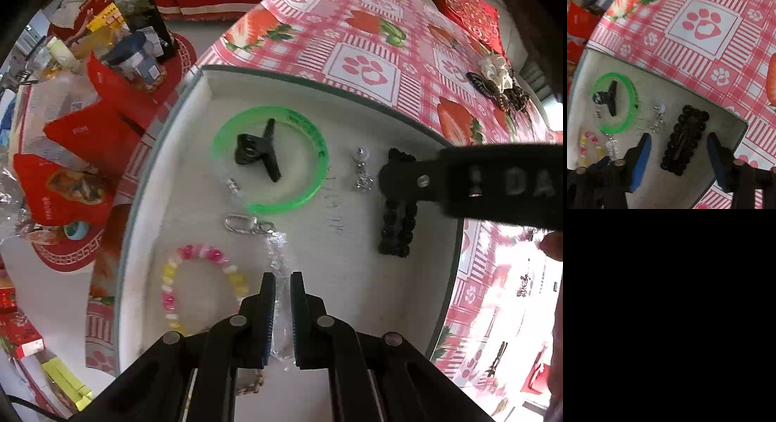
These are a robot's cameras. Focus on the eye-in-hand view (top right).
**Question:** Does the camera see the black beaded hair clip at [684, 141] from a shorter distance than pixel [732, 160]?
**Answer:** No.

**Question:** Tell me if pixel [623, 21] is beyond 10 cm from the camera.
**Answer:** Yes.

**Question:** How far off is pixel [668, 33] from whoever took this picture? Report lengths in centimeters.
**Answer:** 15.4 cm.

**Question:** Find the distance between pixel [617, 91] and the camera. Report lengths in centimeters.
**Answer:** 16.4 cm.

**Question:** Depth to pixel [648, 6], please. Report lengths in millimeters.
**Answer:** 163 mm.

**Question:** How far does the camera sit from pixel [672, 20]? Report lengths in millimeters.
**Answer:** 151 mm.

